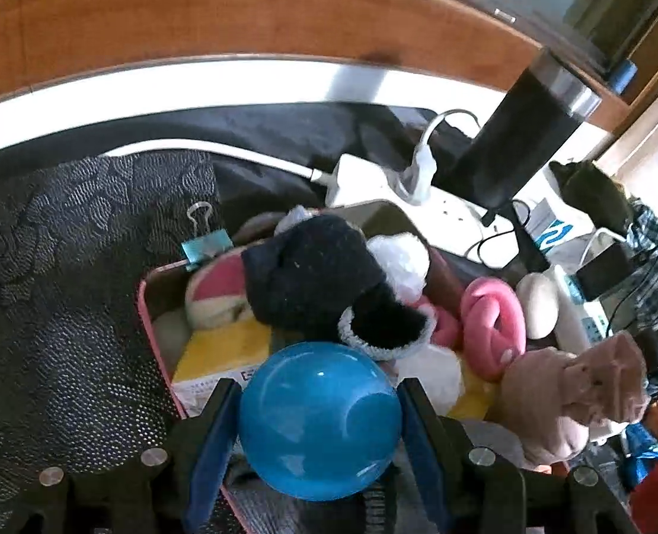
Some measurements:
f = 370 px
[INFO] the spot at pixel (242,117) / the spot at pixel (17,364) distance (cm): 29.1
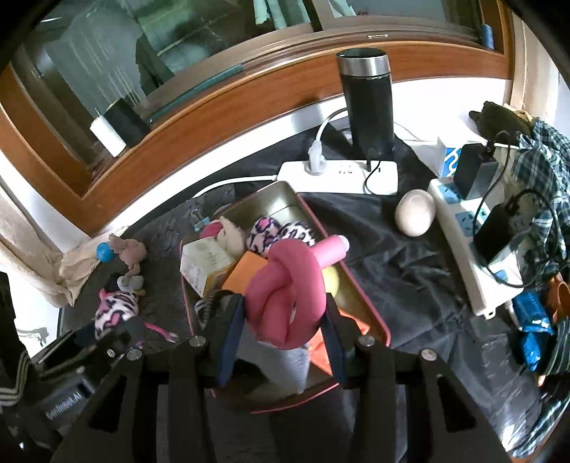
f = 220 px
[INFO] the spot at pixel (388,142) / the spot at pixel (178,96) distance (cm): 43.2
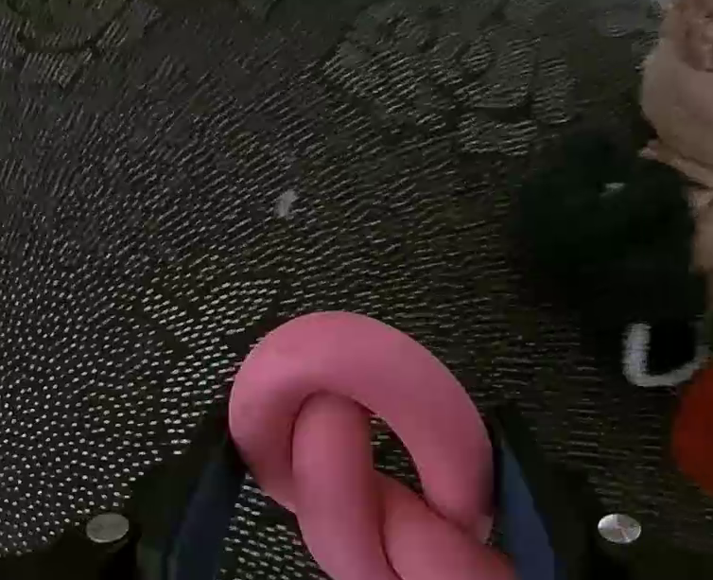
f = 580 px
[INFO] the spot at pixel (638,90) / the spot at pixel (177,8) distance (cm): 19.2
